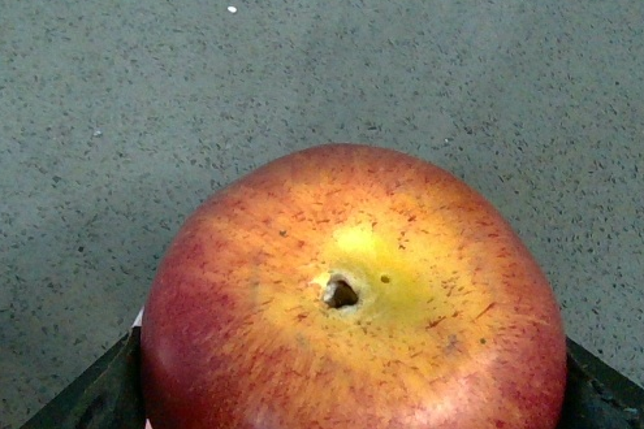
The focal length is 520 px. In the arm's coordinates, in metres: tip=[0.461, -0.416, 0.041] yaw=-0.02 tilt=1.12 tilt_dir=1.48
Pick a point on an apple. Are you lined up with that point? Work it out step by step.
Apple: at (351, 342)
Where the gripper would land if lowered vertically: (334, 348)
Offset right in the image ≈ -0.005 m (measured parallel to the ground, though from here the point appears right of the landing spot)
Offset up in the image ≈ -0.011 m
Image right, in the arm's axes = (cos(yaw), sin(yaw)) = (cos(-0.02), sin(-0.02)) = (1.000, -0.020)
Image up, in the arm's axes = (-sin(yaw), cos(yaw)) = (0.020, 1.000)
Move = offset right × image right + offset up × image up = -0.005 × (1.000, -0.020) + (-0.011) × (0.020, 1.000) = (-0.005, -0.011) m
New position = tip + move = (0.461, -0.416) + (-0.005, -0.011) = (0.456, -0.427) m
Length of the move = √((-0.005)² + (-0.011)²) = 0.012 m
Lined up (within 0.02 m)? 0.012 < 0.02, so yes
